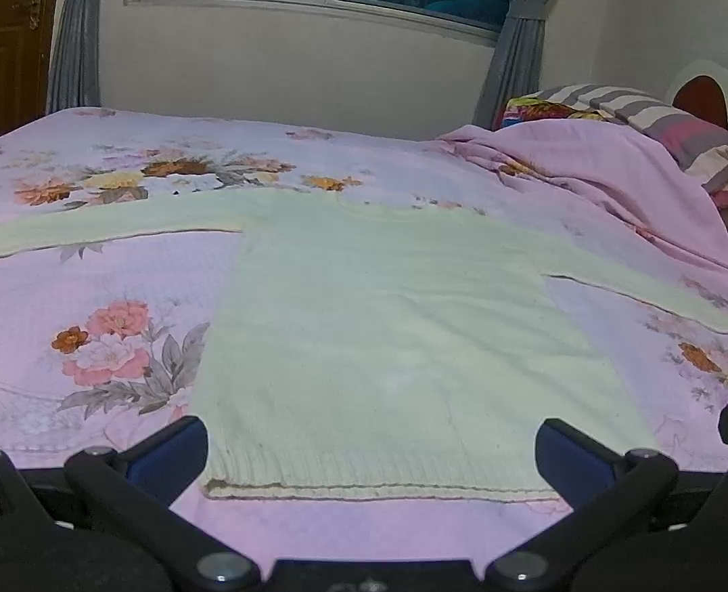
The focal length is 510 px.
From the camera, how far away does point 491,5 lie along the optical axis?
6.068 ft

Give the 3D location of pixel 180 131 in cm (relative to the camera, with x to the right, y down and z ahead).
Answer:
(-43.4, -38.7, 108.2)

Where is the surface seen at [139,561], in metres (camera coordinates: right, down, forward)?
(-0.030, 0.035, 0.055)

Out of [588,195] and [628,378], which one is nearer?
[628,378]

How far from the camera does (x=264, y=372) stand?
1.148ft

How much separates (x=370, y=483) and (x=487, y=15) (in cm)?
213.1

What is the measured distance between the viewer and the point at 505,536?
0.257 metres

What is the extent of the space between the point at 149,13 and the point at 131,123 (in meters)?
1.000

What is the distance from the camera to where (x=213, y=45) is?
180.4cm

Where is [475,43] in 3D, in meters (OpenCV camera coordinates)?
(0.466, -1.071, 1.895)

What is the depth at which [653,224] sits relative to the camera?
2.822 ft

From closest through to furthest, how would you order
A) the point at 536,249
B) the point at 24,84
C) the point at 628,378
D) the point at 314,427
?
the point at 314,427, the point at 628,378, the point at 536,249, the point at 24,84

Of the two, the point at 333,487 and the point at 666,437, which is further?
the point at 666,437

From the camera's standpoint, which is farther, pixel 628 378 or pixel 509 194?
pixel 509 194

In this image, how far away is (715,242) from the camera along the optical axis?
836 millimetres

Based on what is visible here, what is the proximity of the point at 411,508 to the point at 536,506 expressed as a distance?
0.082 m

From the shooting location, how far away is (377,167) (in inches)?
38.78

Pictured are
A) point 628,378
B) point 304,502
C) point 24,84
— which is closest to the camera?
point 304,502

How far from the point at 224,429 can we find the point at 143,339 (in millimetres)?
120

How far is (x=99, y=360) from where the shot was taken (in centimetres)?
32.8

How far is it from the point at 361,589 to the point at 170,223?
0.572 meters

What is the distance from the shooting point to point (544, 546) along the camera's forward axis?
62 mm

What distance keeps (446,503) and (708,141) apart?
104.3 cm
